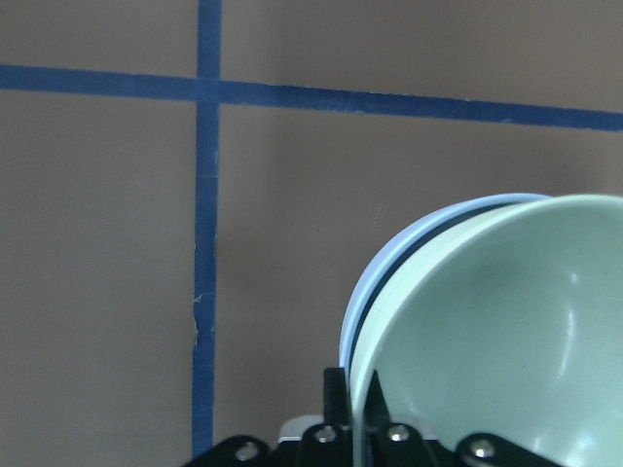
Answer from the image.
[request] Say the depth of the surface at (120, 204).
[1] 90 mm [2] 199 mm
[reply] 2
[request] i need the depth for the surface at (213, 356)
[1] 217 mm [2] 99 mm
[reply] 1
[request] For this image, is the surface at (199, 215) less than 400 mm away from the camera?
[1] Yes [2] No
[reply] 1
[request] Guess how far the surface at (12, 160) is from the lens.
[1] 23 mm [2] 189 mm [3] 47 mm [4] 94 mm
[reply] 2
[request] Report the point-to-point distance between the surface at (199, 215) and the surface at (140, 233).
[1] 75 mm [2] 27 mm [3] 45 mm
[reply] 2
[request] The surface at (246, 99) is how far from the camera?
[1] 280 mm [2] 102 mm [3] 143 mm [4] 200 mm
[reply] 4
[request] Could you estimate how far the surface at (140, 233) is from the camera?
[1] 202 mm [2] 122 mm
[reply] 1
